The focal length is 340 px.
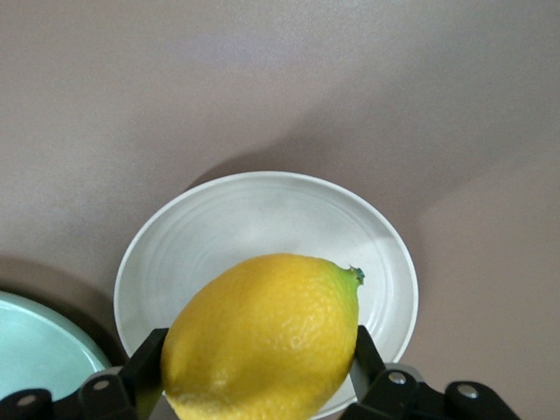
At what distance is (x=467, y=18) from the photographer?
19.2 centimetres

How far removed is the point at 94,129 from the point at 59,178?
4.1cm

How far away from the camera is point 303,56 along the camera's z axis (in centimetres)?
19.5

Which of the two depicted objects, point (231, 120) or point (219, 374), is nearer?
point (219, 374)

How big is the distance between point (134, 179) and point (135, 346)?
0.382ft

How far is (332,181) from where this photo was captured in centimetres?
22.2

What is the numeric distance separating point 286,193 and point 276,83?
66 mm

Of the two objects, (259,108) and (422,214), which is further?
(422,214)

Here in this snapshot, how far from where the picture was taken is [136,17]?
0.606ft

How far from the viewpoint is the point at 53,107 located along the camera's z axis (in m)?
0.20

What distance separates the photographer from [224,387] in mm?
110

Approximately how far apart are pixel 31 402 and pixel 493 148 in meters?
0.26

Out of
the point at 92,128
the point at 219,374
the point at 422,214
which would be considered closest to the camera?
the point at 219,374

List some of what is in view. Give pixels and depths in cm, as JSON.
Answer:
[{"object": "lemon", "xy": [263, 337], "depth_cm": 11.4}, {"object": "beige plate", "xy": [263, 210], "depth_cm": 21.8}]

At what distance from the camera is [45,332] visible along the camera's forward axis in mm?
239

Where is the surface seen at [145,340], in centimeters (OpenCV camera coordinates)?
(-5.6, 5.3, 13.7)

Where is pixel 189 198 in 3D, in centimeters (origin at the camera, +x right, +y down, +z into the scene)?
(-5.6, -0.8, 20.3)

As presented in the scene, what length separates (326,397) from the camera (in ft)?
0.40
